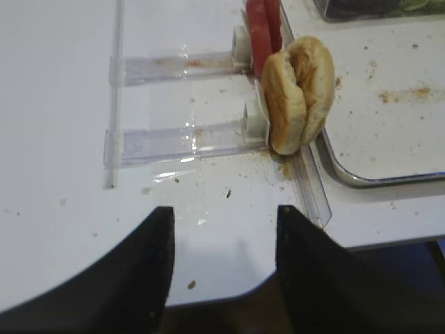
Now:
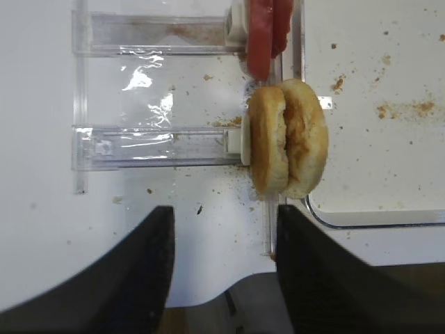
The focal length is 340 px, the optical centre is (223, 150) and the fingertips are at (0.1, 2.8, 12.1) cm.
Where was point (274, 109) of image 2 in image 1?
[281, 57]
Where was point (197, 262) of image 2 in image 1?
[233, 246]
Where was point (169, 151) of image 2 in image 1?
[193, 145]
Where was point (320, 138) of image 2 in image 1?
[323, 55]
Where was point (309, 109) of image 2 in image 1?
[308, 43]
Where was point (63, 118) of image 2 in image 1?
[98, 127]
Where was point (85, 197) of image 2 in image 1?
[114, 191]
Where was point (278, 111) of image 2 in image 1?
[284, 57]
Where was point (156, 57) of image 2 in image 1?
[178, 82]
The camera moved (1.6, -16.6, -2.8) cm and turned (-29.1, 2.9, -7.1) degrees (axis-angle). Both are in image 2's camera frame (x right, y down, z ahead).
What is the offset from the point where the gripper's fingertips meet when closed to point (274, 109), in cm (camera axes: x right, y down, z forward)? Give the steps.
Match in image 1: (281, 57)
Lens distortion: small
With the camera's turn undone = (281, 57) rotated by (29.1, -2.9, 7.1) degrees = (307, -169)
Disparity in y = -169 - 109 = -278 px
Pixels from centre = -169 - 150 = -319 px
Depth = (focal length × move down - pixels from centre × move ahead) / disparity = (340 × (-16.6) - (-319) × (-2.8)) / (-278) = (-5644 - 893.2) / (-278) = -6537.2 / (-278) = 23.5 cm
Right of the camera = (x - centre x) × depth / focal length = (274 - 223) × 23.5 / 340 = 3.5 cm
Down from the camera = (y - centre y) × depth / focal length = (109 - 150) × 23.5 / 340 = -2.8 cm
Offset = (right, down, depth) - fingertips = (3.5, -2.8, 23.5) - (0.1, 2.8, 12.1) = (3.4, -5.6, 11.4) cm
Between the fingers? no
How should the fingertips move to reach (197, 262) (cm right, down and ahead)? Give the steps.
Match in image 1: (233, 246)
Lens distortion: small
With the camera's turn undone = (233, 246) rotated by (29.1, -2.9, 7.1) degrees = (214, 69)
Disparity in y = 69 - 262 = -193 px
Pixels from centre = 69 - 150 = -81 px
Depth = (focal length × move down - pixels from centre × move ahead) / disparity = (340 × (-16.6) - (-81) × (-2.8)) / (-193) = (-5644 - 226.8) / (-193) = -5870.8 / (-193) = 30.4 cm
Right of the camera = (x - centre x) × depth / focal length = (197 - 223) × 30.4 / 340 = -2.3 cm
Down from the camera = (y - centre y) × depth / focal length = (262 - 150) × 30.4 / 340 = 10.0 cm
Offset = (right, down, depth) - fingertips = (-2.3, 10.0, 30.4) - (0.1, 2.8, 12.1) = (-2.4, 7.2, 18.3) cm
Between the fingers? no
